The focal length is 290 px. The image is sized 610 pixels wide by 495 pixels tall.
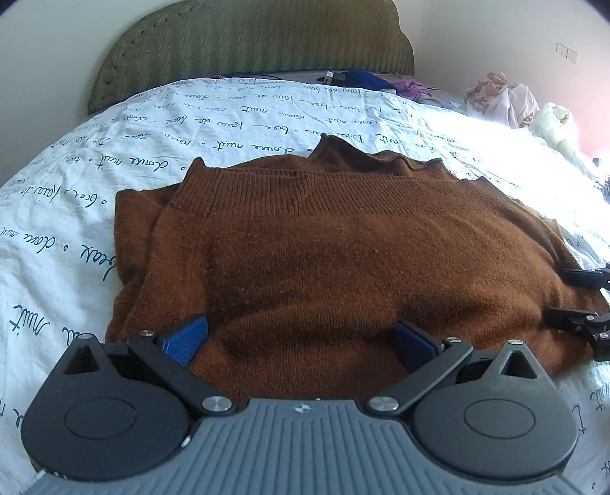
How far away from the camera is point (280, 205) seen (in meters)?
0.220

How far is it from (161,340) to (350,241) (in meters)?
0.129

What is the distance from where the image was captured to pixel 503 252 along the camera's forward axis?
0.649ft

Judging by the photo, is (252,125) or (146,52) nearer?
(252,125)

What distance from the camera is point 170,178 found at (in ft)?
0.800

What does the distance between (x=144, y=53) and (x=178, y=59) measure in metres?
0.132

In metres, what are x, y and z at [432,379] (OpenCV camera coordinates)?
(0.037, 0.035, 0.068)

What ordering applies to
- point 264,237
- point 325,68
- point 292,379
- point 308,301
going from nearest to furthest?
1. point 292,379
2. point 308,301
3. point 264,237
4. point 325,68

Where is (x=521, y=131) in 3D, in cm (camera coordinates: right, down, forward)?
(61.1, -34.5, 54.9)

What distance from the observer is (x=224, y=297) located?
146 mm

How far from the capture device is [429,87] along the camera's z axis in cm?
136.5

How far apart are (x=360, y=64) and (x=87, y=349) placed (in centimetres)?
175.1

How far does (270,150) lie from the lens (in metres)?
0.313

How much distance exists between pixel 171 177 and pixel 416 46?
237.4 centimetres

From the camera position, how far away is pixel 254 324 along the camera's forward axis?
13.1cm

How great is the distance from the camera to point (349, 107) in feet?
1.518

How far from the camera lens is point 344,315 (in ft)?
0.455

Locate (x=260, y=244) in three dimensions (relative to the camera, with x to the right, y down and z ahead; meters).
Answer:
(-0.025, -0.008, 0.176)

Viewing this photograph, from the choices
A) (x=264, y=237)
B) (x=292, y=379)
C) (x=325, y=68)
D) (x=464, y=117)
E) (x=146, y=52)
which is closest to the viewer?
(x=292, y=379)

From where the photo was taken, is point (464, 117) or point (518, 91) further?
point (518, 91)

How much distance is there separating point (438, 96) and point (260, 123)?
1.280 metres

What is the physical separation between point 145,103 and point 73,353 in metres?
0.496

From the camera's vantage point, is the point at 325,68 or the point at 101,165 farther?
the point at 325,68
